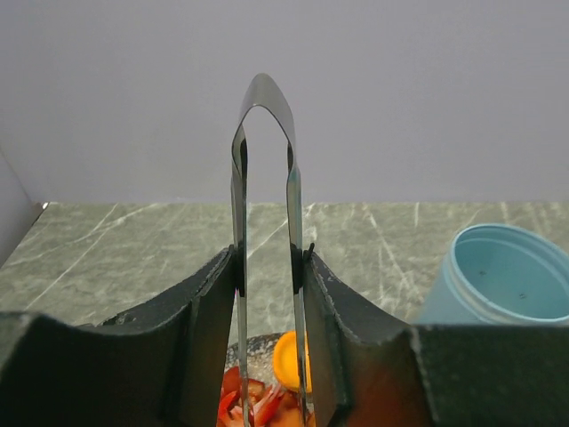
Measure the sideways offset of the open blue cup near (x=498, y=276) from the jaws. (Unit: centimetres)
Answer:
right by 22.5 cm
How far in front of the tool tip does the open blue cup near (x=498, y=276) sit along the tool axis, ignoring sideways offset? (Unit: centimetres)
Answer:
about 9.9 cm
